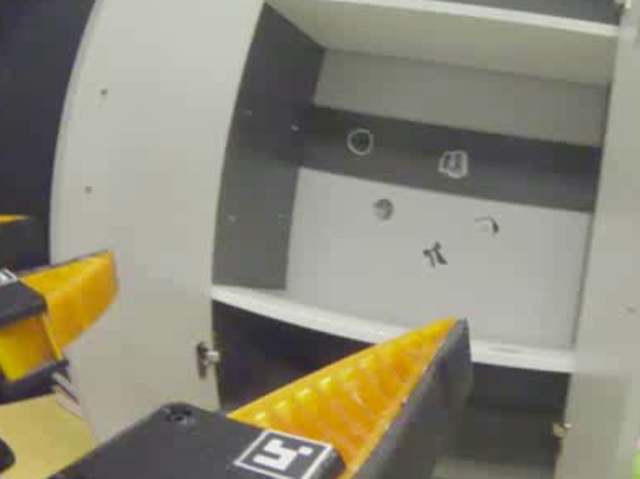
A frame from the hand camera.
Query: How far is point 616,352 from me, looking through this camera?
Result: 329 mm
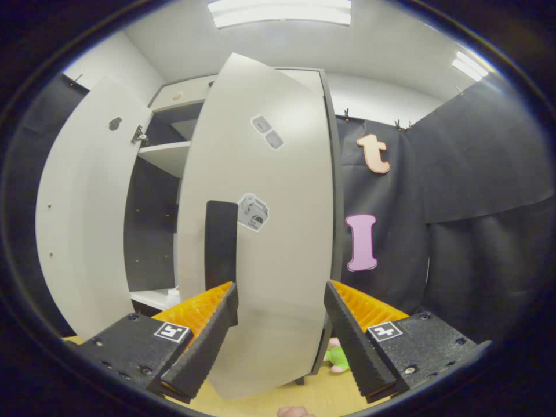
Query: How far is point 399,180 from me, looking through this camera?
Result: 876 mm
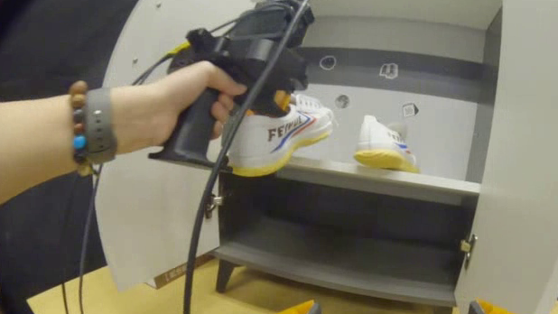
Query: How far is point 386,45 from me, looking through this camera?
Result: 650 mm
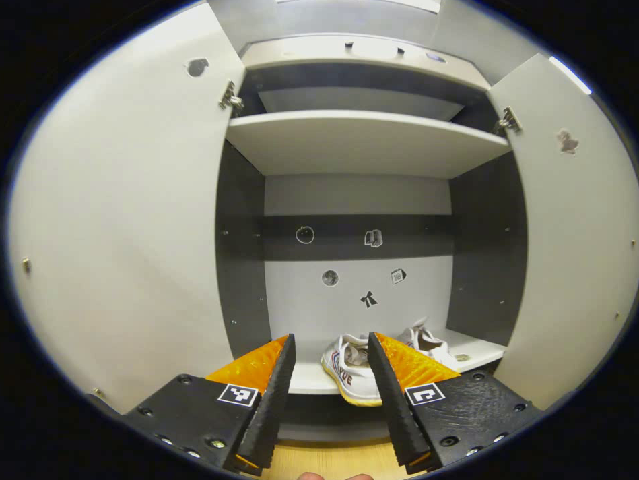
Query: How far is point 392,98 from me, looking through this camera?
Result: 343 mm
